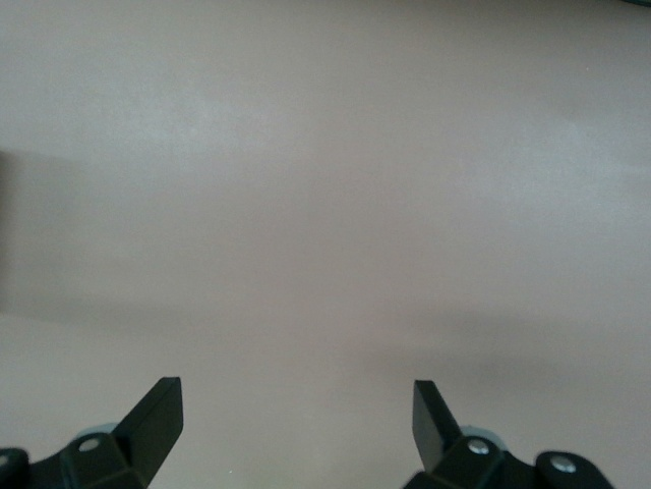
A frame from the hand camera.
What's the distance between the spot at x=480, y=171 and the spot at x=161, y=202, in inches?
Around 18.6 inches.
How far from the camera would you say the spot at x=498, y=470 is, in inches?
Around 3.8 inches.
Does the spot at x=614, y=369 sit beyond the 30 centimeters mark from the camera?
Yes.
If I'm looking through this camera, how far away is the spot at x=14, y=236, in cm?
Around 59.3 centimeters.
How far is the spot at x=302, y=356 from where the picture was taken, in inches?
Around 23.8 inches.
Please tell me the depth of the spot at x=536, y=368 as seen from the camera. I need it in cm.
Around 59.9 centimeters.
